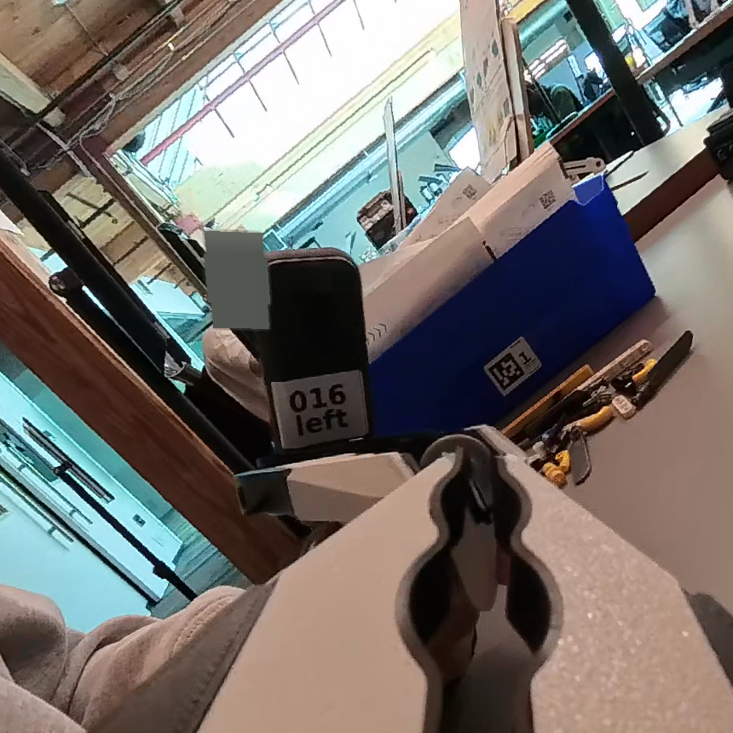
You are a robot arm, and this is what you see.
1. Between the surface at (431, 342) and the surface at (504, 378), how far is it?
approximately 0.067 m
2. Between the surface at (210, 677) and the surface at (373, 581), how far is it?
approximately 0.025 m
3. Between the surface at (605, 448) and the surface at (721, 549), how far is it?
approximately 0.150 m
